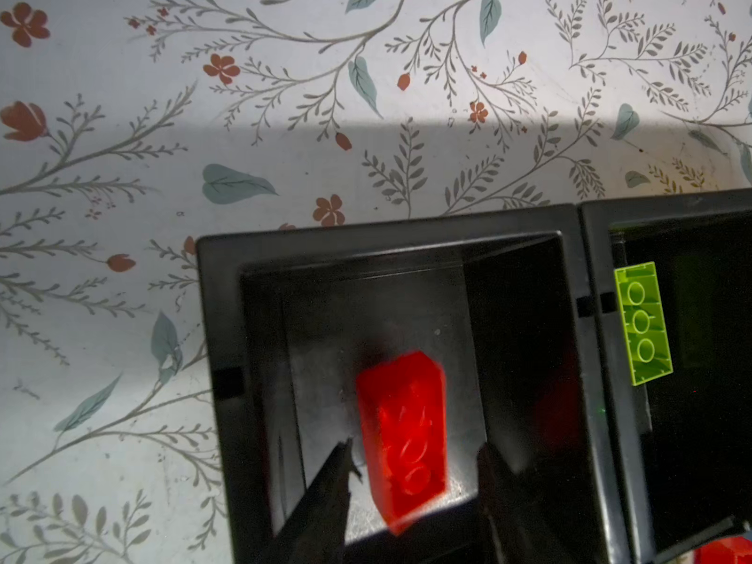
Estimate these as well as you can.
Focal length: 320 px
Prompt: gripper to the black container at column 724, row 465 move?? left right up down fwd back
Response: 167 mm to the right, 70 mm down and 47 mm forward

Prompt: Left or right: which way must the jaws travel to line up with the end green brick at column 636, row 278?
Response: right

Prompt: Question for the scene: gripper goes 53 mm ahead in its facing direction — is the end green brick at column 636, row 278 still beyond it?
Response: yes

